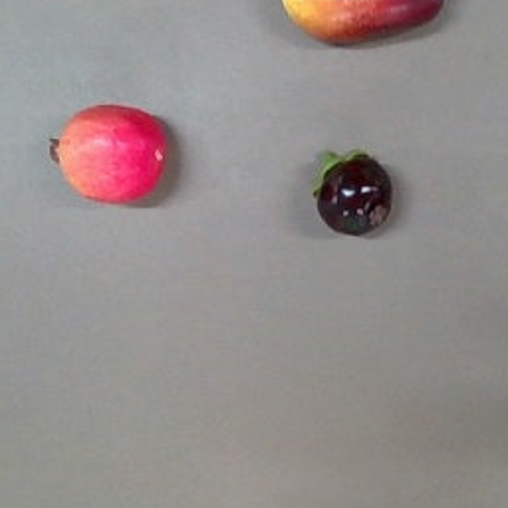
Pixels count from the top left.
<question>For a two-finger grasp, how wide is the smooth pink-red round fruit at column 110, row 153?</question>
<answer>8.5 cm</answer>
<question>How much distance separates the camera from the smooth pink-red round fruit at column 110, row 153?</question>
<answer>56.1 cm</answer>
